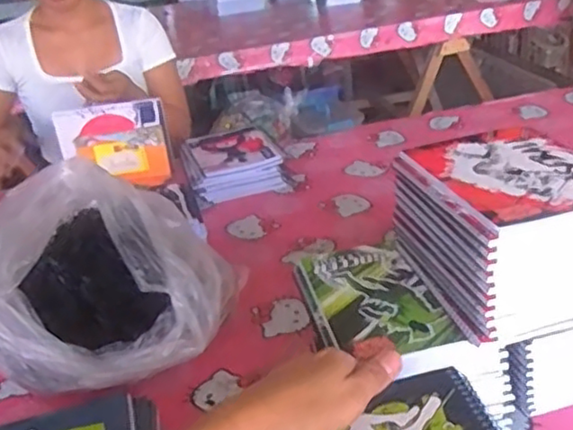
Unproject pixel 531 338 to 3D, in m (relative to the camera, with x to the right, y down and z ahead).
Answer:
(0.225, 0.114, 0.595)

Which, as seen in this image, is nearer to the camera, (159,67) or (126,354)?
(126,354)

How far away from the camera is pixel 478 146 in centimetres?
68.1

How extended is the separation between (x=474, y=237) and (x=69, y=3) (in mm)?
1204

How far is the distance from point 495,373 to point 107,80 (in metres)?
0.98

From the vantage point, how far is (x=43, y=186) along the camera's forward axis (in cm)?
83.9

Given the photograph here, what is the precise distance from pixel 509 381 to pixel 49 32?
1.27m

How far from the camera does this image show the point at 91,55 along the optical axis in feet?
4.93

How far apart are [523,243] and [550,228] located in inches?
1.05

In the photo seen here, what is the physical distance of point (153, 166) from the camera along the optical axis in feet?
4.23

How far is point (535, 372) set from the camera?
0.62 metres

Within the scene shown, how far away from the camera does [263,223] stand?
43.28 inches

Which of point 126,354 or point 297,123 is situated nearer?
point 126,354

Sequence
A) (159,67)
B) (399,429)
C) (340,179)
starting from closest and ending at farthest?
(399,429) → (340,179) → (159,67)

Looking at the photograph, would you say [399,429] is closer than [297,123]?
Yes

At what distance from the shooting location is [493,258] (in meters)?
0.54

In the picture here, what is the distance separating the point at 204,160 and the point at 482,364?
0.79 meters

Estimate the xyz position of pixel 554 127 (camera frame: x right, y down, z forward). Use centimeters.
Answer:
(55.8, -18.3, 134.7)

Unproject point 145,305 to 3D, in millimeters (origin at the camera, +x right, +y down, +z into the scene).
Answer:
(-158, 101, 745)

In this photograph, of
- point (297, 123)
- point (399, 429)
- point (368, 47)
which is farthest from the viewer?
point (297, 123)

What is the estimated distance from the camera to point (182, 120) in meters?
1.57

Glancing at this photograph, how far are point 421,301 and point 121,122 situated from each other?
100.0cm

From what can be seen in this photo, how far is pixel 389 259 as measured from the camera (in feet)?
2.39
